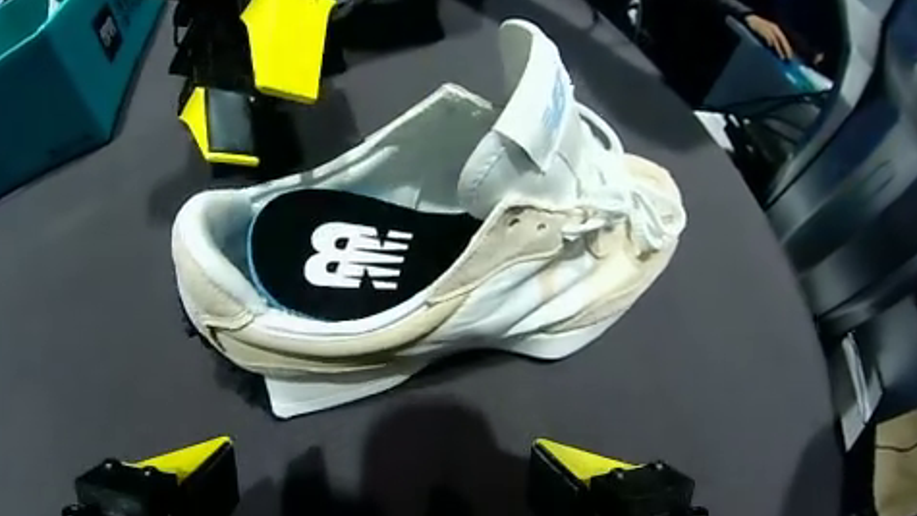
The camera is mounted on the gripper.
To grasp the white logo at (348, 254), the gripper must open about four centimetres.
